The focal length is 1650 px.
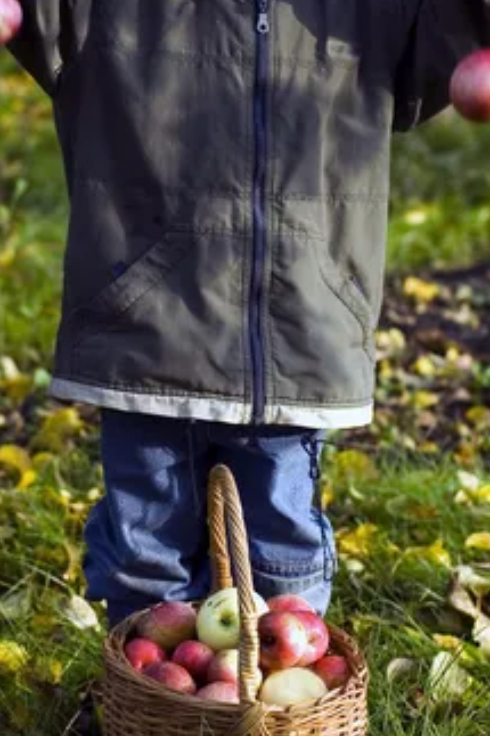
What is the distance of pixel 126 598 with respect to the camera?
9.18 feet

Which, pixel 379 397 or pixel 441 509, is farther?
pixel 379 397

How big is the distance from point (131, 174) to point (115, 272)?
0.15m

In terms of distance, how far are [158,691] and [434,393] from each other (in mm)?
2246

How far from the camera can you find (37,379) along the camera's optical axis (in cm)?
437

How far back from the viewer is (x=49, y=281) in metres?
5.10

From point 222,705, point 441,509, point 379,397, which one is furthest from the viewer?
point 379,397

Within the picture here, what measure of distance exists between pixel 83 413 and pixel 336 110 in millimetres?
1842

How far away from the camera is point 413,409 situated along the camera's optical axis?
4.31 meters

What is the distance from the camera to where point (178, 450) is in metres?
2.71

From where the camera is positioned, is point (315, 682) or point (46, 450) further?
point (46, 450)

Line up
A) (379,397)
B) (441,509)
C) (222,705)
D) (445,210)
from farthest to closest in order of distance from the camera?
(445,210) → (379,397) → (441,509) → (222,705)

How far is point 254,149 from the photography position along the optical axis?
2.53 metres

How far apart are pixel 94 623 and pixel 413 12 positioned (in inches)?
50.8

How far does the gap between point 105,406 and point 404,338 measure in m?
2.34

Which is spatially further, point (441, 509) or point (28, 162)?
point (28, 162)

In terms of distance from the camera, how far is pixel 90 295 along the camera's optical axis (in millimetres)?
2558

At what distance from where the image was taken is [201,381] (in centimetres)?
255

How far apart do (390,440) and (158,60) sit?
1.82 m

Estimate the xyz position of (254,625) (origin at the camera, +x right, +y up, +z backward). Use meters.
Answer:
(0.01, -0.36, -2.32)

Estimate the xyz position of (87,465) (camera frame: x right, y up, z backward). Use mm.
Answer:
(-371, -231, -3892)

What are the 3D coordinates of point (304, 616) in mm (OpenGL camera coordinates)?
(92, -386, -2581)

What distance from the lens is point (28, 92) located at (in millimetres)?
8581
